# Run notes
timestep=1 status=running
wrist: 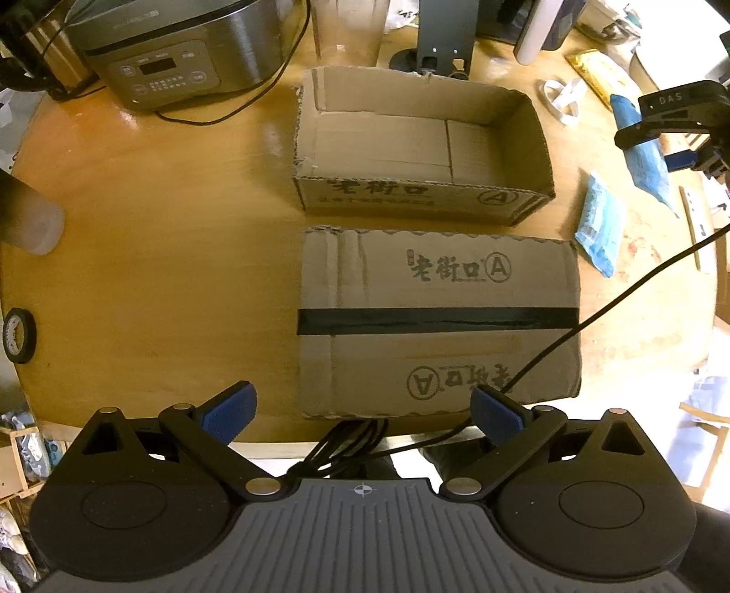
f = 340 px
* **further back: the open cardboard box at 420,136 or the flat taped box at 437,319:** open cardboard box
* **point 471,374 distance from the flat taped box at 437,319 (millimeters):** 47
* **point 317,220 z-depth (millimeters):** 306
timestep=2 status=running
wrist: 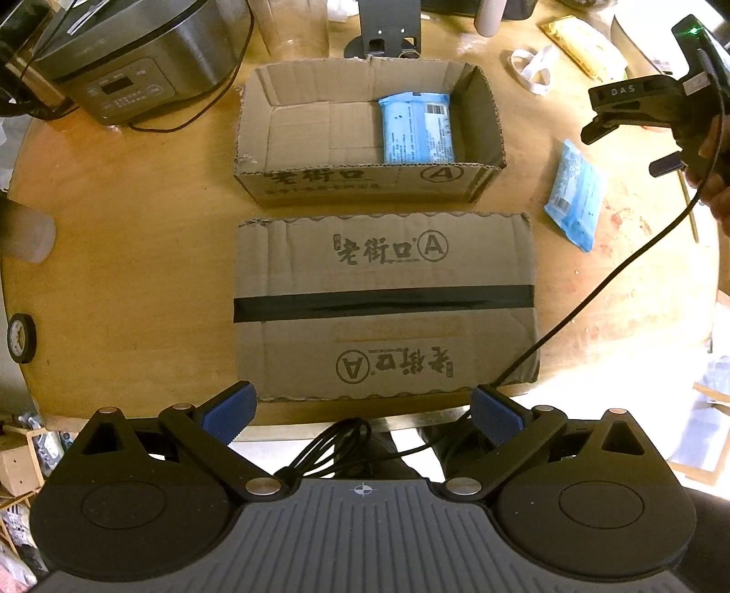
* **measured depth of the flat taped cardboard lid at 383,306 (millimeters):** 235
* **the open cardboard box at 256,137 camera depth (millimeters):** 271
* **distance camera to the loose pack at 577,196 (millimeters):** 305
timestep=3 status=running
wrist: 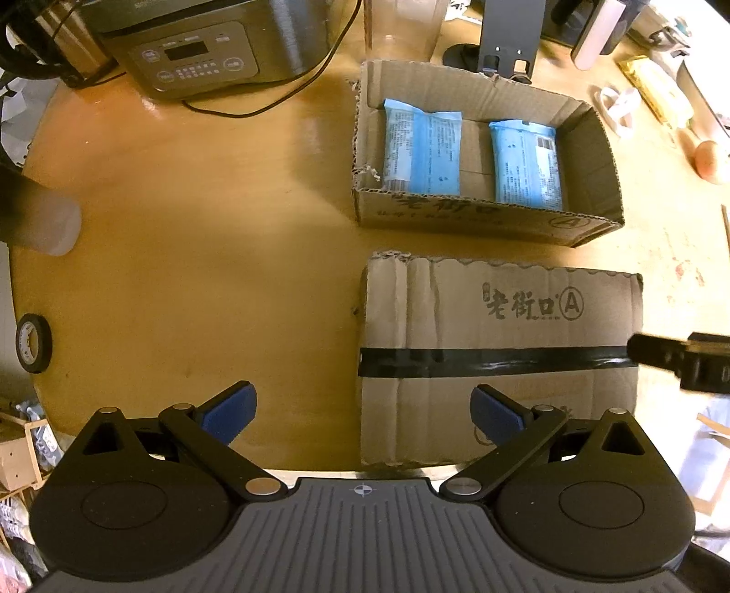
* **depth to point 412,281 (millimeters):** 202
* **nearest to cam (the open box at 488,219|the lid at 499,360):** lid
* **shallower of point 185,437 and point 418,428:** point 185,437
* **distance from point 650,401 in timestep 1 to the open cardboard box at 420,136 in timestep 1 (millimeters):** 456
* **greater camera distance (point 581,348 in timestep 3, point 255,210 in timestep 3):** point 255,210 in timestep 3
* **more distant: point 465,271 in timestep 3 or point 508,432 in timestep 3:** point 465,271 in timestep 3
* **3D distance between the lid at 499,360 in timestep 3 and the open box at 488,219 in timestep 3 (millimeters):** 114
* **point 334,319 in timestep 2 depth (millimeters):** 233
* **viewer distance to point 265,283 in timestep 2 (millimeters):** 230
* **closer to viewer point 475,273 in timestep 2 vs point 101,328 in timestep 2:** point 475,273 in timestep 2
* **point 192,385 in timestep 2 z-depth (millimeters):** 309
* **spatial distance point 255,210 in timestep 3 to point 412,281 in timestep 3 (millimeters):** 163
